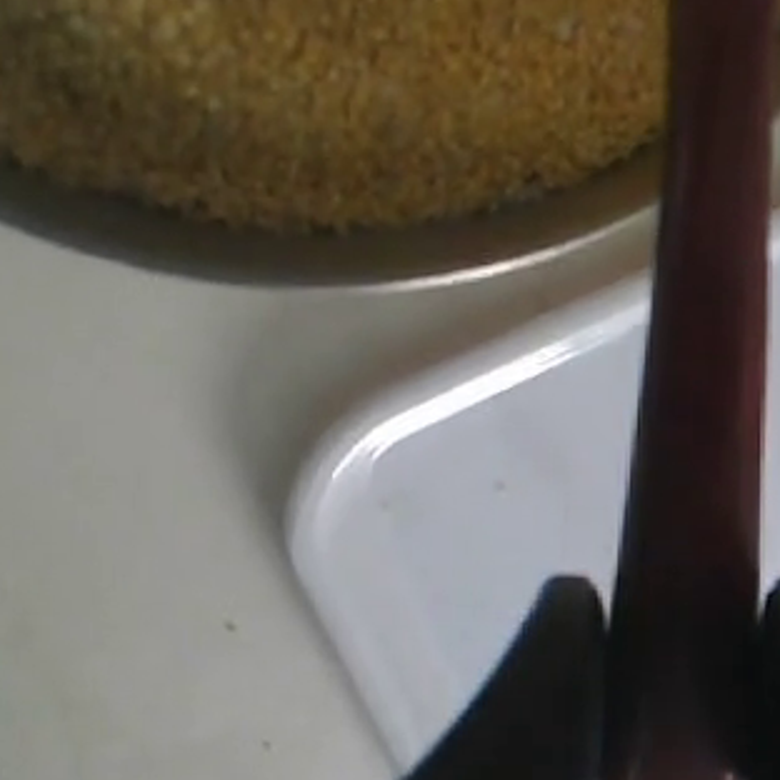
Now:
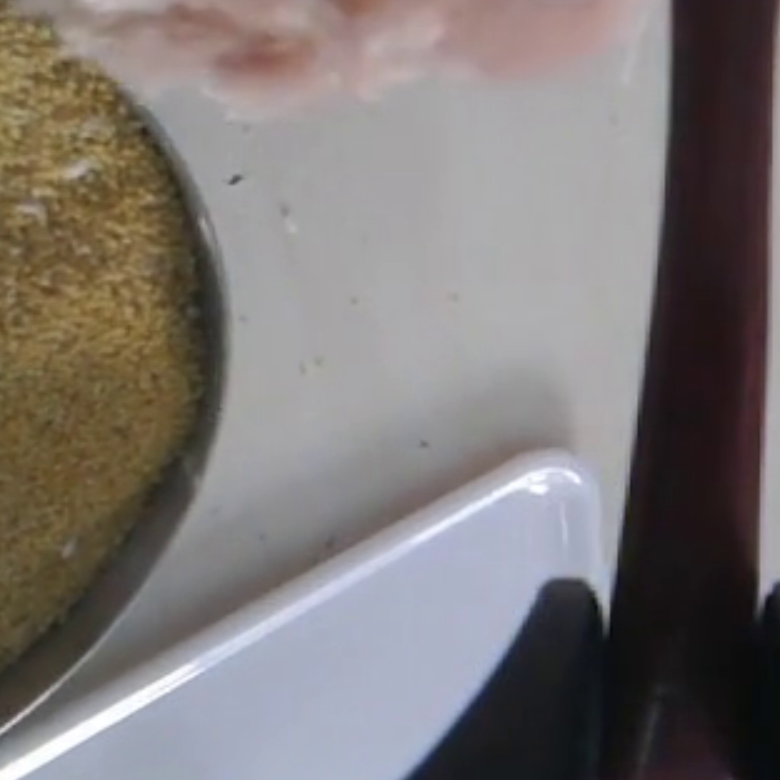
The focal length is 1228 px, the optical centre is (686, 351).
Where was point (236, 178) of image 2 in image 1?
out of view
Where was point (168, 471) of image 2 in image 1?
out of view
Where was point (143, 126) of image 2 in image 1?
out of view
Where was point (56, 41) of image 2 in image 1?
out of view
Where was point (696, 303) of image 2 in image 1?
moved
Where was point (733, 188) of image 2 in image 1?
moved
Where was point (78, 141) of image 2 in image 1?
out of view
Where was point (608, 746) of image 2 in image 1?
on the gripper
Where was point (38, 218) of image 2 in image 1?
out of view
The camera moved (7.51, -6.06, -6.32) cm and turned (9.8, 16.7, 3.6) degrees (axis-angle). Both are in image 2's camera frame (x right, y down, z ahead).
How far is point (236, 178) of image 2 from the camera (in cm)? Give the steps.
Match in image 1: out of view, so can't triangulate
Depth by eye: about 29.3 cm
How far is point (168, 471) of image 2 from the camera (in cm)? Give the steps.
Match in image 1: out of view, so can't triangulate
Depth by eye: about 23.5 cm
